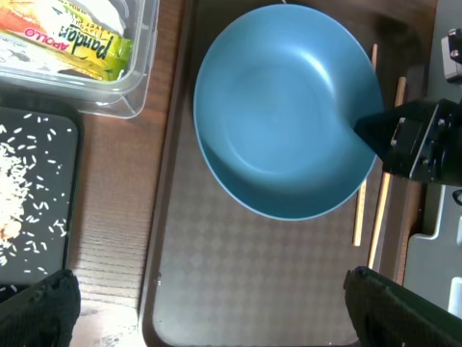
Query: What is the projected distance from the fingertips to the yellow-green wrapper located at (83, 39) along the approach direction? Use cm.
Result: Approx. 21.9 cm.
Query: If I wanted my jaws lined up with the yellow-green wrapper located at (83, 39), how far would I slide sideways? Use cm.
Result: Left: 10.9 cm.
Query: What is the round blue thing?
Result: A plate or shallow bowl
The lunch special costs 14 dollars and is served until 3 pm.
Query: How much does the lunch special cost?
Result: The lunch special costs 14 dollars.
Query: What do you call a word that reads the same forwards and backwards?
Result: A palindrome
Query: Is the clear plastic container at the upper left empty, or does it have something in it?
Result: It has something in it
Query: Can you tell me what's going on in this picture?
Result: Seen from above, a black robotic gripper is at the edge of a blue dish on a dark tray, with thin wooden sticks, a clear container holding a yellow-green packet and a black speckled board nearby.
